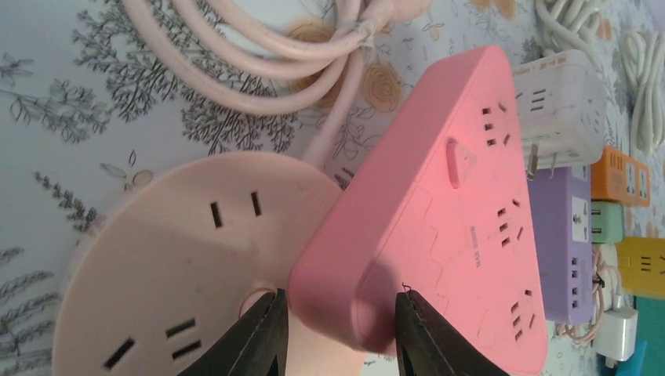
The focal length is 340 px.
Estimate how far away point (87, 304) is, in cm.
7.9
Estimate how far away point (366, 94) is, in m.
0.176
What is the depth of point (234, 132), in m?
0.133
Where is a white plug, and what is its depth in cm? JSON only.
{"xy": [560, 89], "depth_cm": 20.6}
